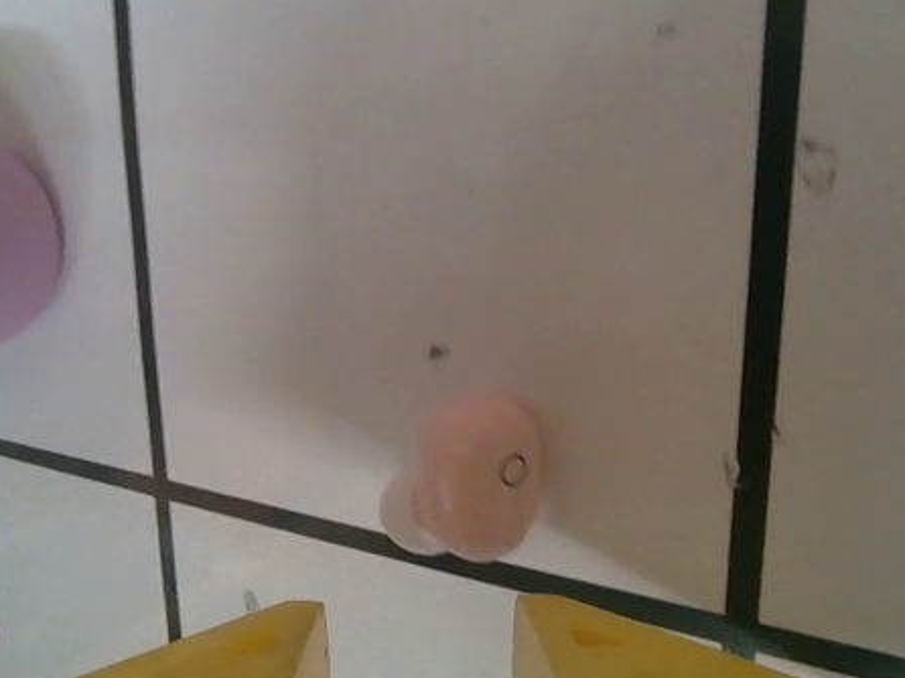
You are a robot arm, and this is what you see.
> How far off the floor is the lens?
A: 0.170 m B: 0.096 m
B
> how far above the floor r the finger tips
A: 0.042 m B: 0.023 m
B
